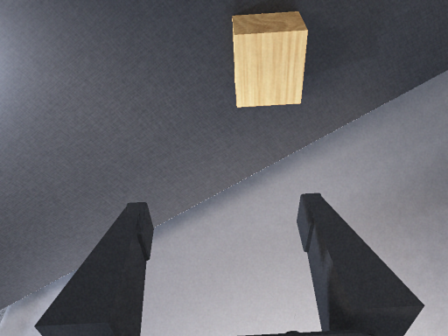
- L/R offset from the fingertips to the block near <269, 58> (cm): right: 4.4
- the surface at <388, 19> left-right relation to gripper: right
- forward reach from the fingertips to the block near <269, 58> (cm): 17.6
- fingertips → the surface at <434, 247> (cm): 30.9
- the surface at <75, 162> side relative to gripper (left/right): left
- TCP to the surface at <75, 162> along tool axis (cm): 22.4
